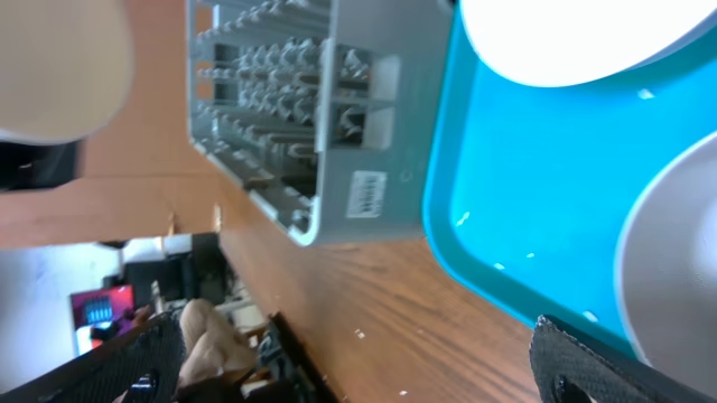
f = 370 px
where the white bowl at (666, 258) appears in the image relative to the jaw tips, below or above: above
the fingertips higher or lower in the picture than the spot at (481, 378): higher
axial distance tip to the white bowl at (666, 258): 5 cm
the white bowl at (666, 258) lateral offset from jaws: 12 cm to the right
